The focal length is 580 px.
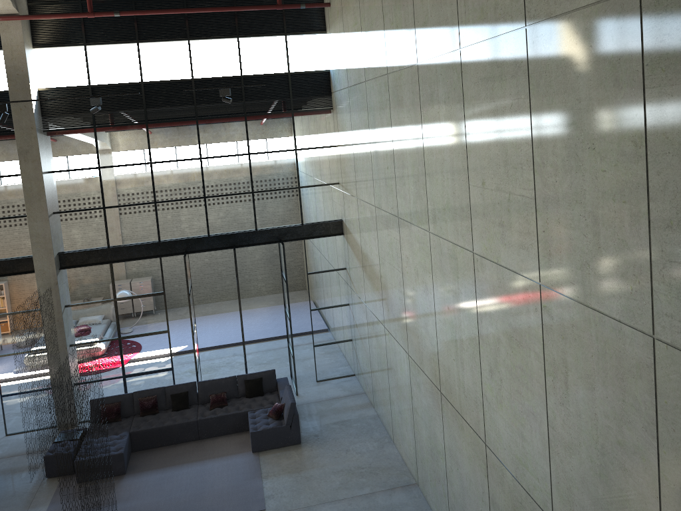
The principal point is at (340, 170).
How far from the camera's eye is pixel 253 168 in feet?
44.0

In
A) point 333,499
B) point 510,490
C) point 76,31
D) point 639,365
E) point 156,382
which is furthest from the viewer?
point 156,382

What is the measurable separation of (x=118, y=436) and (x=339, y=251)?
598 cm

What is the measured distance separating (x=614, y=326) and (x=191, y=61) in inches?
424

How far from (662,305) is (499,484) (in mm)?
3823

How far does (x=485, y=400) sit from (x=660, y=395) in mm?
3085

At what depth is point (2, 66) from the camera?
480 inches

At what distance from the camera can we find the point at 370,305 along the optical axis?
1186 cm

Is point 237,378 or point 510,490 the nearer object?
point 510,490

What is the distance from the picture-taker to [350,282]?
13.7m

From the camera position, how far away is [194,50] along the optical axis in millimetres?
12958

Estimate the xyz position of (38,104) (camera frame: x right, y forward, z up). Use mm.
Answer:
(-6349, 12259, 1387)

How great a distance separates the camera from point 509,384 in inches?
239

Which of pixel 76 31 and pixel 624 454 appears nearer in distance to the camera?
pixel 624 454

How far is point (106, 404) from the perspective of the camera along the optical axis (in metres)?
12.1

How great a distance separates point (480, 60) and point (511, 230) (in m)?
1.76

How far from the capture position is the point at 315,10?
13454 millimetres

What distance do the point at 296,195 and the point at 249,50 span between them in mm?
3496

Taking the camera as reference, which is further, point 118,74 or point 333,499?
point 118,74

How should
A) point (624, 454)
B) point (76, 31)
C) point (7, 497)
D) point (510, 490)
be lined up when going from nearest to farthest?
1. point (624, 454)
2. point (510, 490)
3. point (7, 497)
4. point (76, 31)

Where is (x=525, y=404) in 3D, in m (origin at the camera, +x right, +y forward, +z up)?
(1.83, 5.75, -2.31)

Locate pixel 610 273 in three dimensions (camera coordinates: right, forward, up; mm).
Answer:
(1975, 4275, -758)

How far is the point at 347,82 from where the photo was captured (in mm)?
11952
